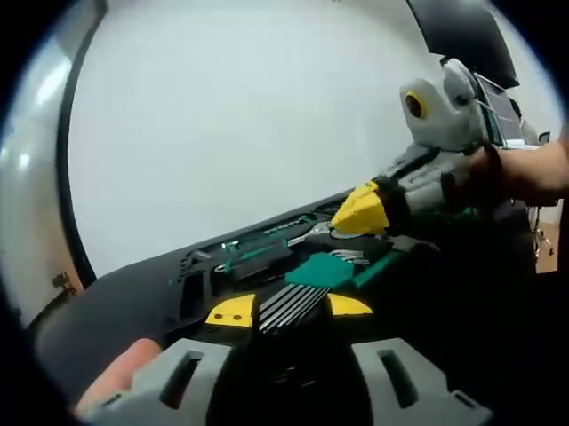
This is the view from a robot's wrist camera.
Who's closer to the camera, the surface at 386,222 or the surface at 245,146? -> the surface at 386,222
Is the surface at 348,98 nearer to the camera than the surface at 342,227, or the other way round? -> the surface at 342,227
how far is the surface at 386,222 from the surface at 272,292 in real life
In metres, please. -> about 0.105 meters
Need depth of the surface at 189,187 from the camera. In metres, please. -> about 0.537 meters
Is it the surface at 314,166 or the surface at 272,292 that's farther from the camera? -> the surface at 314,166
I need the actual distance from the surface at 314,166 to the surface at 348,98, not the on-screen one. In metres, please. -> about 0.427 meters
